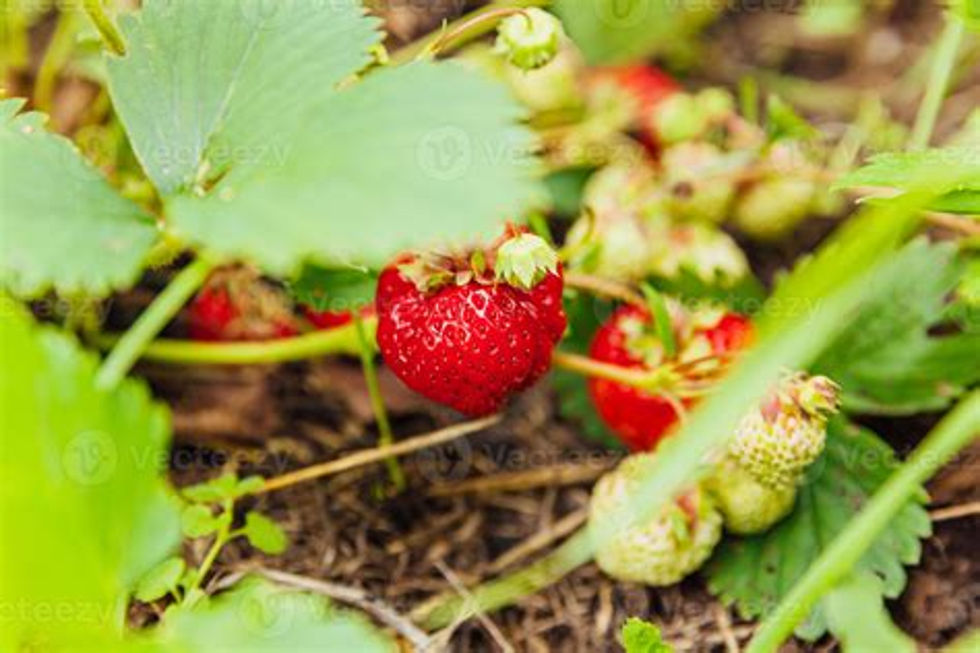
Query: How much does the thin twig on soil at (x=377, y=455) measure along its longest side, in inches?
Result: 1.7 in
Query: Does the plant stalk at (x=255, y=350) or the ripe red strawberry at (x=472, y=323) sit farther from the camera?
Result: the plant stalk
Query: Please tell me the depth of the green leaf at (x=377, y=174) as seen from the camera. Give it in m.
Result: 0.282 m
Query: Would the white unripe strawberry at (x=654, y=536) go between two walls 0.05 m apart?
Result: yes
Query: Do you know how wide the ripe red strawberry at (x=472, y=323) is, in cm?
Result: 2.8 cm
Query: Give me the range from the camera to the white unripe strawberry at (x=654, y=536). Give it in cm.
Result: 34.3 cm
